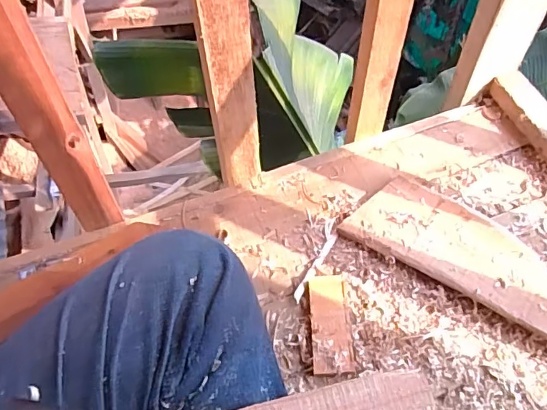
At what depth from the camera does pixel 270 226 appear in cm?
68.6

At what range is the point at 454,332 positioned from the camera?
22.96 inches

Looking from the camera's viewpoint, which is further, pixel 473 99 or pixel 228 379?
pixel 473 99

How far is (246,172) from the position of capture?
71.4 centimetres

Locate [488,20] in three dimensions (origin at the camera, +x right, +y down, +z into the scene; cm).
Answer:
(30.6, -26.3, 68.8)

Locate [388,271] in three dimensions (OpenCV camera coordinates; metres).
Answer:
(0.148, 0.085, 0.630)

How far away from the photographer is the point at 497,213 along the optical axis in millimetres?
676

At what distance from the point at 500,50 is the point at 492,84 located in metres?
0.06

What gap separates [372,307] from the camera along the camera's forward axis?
1.997 ft

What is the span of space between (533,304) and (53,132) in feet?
1.87

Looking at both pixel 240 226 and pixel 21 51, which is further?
pixel 240 226

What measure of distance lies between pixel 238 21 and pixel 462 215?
1.244ft

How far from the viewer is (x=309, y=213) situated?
0.69 metres

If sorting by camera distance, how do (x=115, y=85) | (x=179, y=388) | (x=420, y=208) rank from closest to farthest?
(x=179, y=388) → (x=420, y=208) → (x=115, y=85)

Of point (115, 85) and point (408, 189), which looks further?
point (115, 85)

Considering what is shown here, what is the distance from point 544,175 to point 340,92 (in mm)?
742

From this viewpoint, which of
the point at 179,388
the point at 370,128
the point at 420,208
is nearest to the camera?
the point at 179,388

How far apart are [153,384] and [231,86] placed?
344mm

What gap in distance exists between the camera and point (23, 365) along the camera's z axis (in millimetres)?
379

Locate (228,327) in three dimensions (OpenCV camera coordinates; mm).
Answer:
(-35, 94, 383)

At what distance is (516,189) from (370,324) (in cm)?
30.4

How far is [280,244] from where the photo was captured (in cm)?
66.6

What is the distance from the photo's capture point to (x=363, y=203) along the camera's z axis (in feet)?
2.24
